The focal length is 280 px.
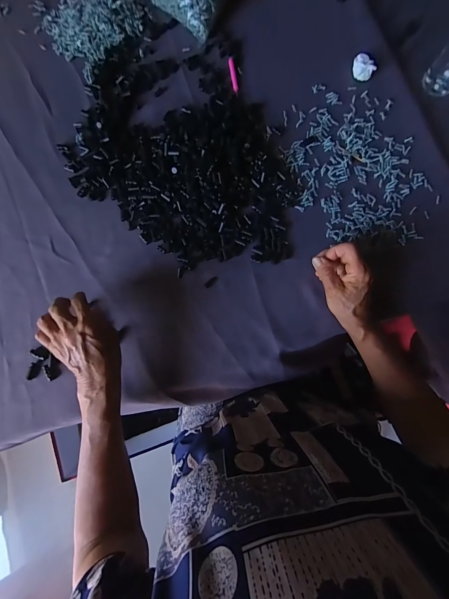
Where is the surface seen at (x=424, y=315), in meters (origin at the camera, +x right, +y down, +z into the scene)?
(0.440, 0.036, 0.624)

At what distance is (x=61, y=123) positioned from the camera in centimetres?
48.5

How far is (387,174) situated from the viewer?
0.476 meters

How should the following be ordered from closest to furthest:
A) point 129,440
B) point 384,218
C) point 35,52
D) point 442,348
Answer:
1. point 384,218
2. point 35,52
3. point 442,348
4. point 129,440

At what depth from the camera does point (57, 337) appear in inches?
13.59

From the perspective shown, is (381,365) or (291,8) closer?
(381,365)

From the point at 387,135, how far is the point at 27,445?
1.833 meters

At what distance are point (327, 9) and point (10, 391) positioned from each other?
851mm

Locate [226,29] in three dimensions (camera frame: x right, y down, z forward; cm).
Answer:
(0.4, -48.5, 51.0)

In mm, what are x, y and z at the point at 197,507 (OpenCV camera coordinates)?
(-23, 177, 242)

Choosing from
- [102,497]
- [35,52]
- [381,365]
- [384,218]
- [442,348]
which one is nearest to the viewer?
[102,497]

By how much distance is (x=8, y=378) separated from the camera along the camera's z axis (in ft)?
1.383

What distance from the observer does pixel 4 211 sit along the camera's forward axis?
0.462 metres

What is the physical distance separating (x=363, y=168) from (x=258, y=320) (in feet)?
1.030

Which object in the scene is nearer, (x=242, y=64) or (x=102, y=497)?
(x=102, y=497)

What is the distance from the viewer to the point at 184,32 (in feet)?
1.691

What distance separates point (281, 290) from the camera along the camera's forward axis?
1.472ft

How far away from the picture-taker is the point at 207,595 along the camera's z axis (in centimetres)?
18.0

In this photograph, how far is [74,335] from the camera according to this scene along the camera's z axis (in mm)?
337

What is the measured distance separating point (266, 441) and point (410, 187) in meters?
0.460

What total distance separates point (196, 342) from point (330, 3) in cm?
66.6

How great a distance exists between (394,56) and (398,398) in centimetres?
58.9
